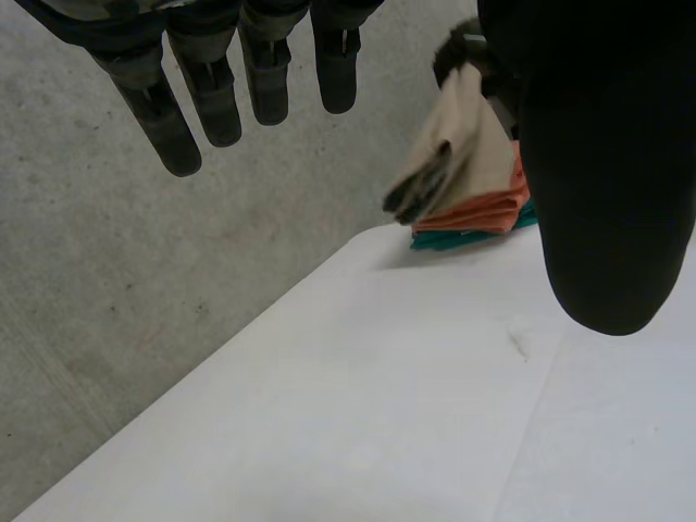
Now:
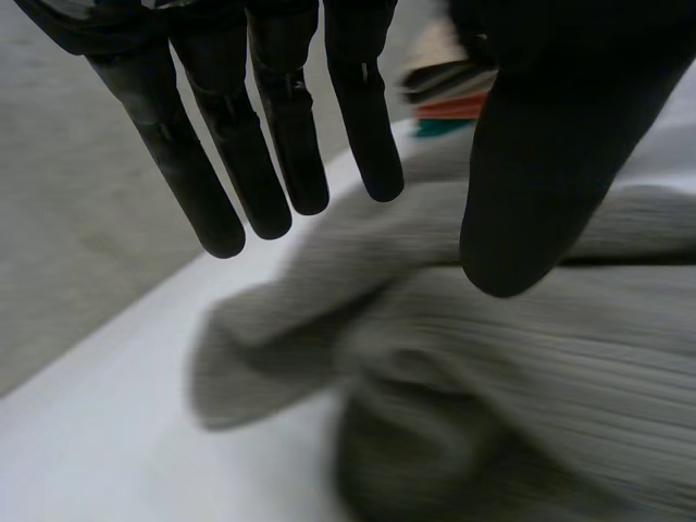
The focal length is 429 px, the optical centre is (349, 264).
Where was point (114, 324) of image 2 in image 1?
[99, 461]
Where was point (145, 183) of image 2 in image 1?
[138, 296]
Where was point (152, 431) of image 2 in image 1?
out of view
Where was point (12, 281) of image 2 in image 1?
out of view
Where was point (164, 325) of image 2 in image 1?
[174, 468]
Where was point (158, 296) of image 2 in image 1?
[151, 423]
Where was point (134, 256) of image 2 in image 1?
[122, 376]
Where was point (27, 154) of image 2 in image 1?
[15, 273]
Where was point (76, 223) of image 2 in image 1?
[62, 345]
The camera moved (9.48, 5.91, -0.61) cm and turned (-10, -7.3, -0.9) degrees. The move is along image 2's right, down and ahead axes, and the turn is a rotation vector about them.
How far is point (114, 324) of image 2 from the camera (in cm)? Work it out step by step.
In image 1: (99, 461)
Lens distortion: small
With the camera's turn undone = (99, 461) rotated by (10, 7.3, 0.9) degrees = (177, 364)
Parallax in x = 177 - 114 = 63 px
Pixels from centre = 177 - 349 = -172 px
Depth = (focal length * move right - pixels from centre * move ahead) / parallax = (429 * 9.48 - (-172) * (-0.61)) / 63 = (4066.92 - 104.92) / 63 = 3962 / 63 = 62.9 cm
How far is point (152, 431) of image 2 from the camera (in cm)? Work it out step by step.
In image 1: out of view, so can't triangulate
Depth by eye ≈ 32.9 cm
